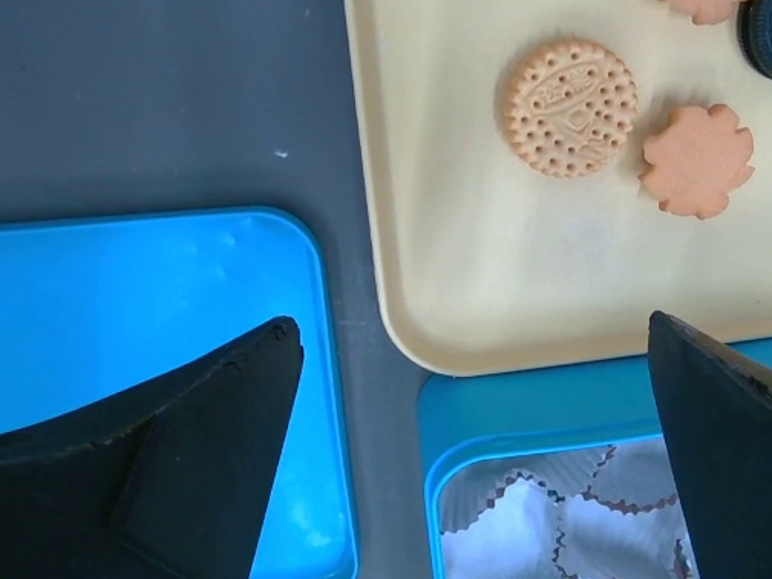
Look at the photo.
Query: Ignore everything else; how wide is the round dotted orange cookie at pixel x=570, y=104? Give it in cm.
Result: 4.8 cm
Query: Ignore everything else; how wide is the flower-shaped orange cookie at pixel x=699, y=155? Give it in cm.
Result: 4.2 cm
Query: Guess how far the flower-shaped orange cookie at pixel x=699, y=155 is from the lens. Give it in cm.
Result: 22.1 cm
